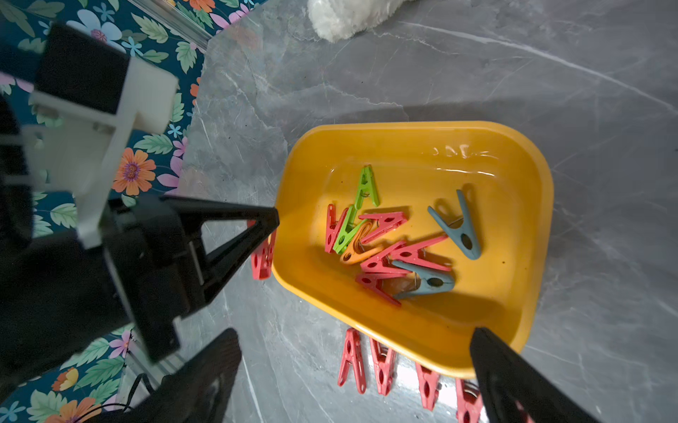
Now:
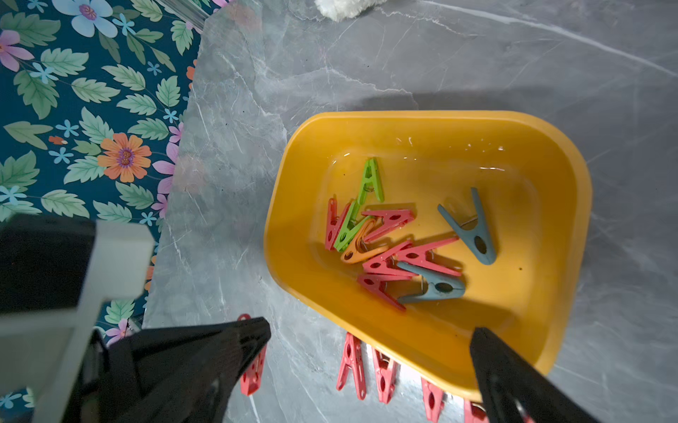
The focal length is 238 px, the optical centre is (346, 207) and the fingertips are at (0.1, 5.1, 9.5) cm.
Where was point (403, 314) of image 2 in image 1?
[399, 309]
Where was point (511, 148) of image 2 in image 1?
[490, 154]
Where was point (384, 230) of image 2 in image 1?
[379, 232]
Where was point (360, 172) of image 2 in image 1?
[356, 179]
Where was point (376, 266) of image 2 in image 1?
[373, 266]
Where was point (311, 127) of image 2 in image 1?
[310, 139]
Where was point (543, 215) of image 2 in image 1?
[519, 214]
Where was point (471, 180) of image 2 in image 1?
[457, 183]
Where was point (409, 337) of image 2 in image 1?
[405, 329]
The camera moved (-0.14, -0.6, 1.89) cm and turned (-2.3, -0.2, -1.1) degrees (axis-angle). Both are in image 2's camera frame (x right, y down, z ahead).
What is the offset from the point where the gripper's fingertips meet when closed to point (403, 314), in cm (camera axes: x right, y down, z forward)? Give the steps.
Match in image 1: (399, 309)
Lens distortion: small
With the camera's turn undone = (399, 309) rotated by (2.3, 0.2, 1.1) degrees = (397, 299)
Shift in y = 299 − 314 = -15 px
Pixels from centre = 299 − 207 = 92 px
Depth = (focal length × move down − pixels from centre × move ahead) / shift = (238 × (-0.6) − 92 × 1.89) / (-15) = (-142.8 − 173.88) / (-15) = -316.68 / (-15) = 21.1 cm
Right of the camera ≈ 5.0 cm
Down from the camera ≈ 8.9 cm
From the fingertips = (right, down, depth) − fingertips = (5.0, 8.9, 21.1) − (0.1, 5.1, 9.5) = (4.9, 3.8, 11.6) cm
Between the fingers? no
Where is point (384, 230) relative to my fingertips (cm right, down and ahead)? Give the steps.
Match in image 1: (379, 232)
Lens distortion: small
With the camera's turn undone = (379, 232) rotated by (2.3, 0.2, 1.1) degrees = (379, 223)
Shift in y = 223 − 230 = -7 px, too small to triangulate
Depth by eye ≈ 23.1 cm
Right of the camera = (x − centre x) × depth / focal length = (384 − 346) × 23.1 / 238 = 3.7 cm
Down from the camera = (y − centre y) × depth / focal length = (230 − 207) × 23.1 / 238 = 2.2 cm
From the fingertips = (right, down, depth) − fingertips = (3.7, 2.2, 23.1) − (0.1, 5.1, 9.5) = (3.6, -2.9, 13.6) cm
Between the fingers? no
